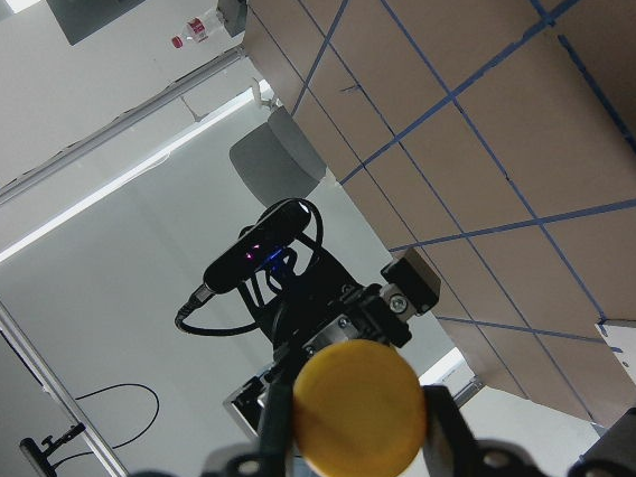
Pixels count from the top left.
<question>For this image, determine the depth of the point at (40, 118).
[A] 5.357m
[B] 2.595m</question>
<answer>B</answer>
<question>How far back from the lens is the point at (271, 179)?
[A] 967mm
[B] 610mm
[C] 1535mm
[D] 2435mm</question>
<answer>D</answer>
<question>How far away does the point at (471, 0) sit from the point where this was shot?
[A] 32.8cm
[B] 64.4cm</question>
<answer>B</answer>
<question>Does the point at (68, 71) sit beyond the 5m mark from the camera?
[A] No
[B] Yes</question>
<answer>A</answer>
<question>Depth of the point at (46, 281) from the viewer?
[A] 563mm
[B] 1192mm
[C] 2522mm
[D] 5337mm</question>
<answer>C</answer>
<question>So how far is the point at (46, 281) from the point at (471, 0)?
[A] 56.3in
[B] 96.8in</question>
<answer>B</answer>
